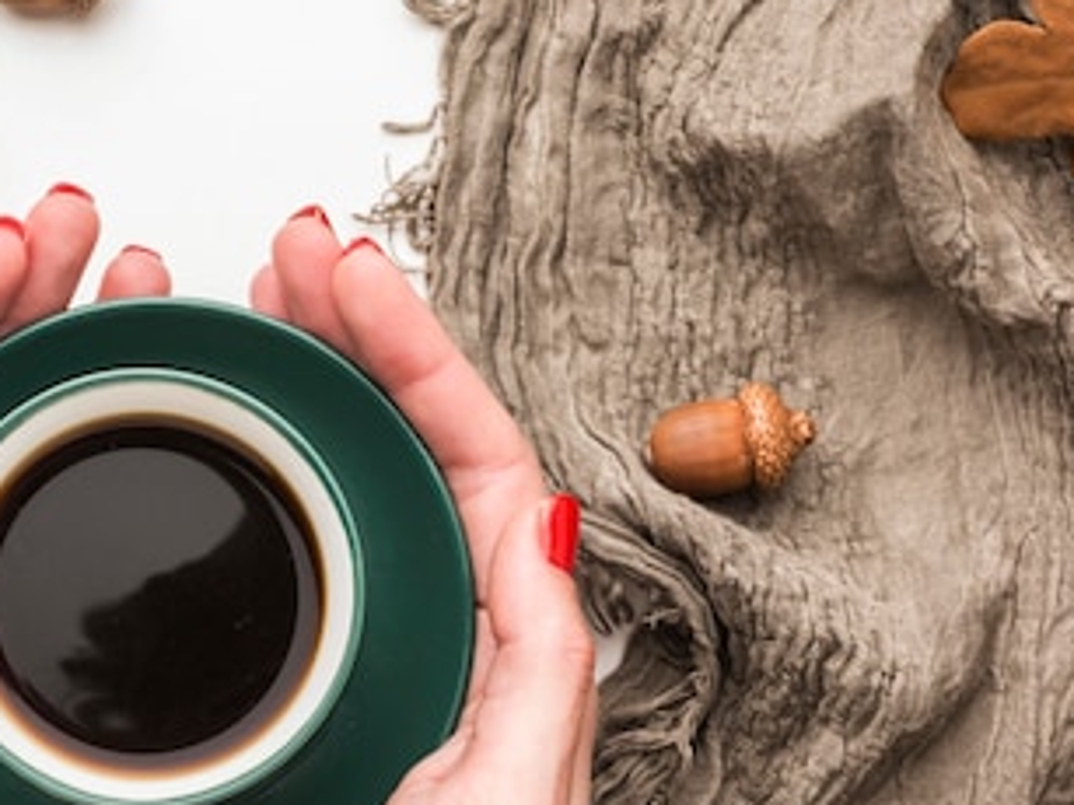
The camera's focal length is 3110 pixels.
- Judging by the image, how wide do you think the acorn at (729, 442) is, in centimeters?
- ~2.1 centimetres
- How long is the acorn at (729, 442) in actual size, in centimeters?
- ~3.8 centimetres
- From the camera, how far is the acorn at (729, 442), in centimeters?
- ~67.4 centimetres
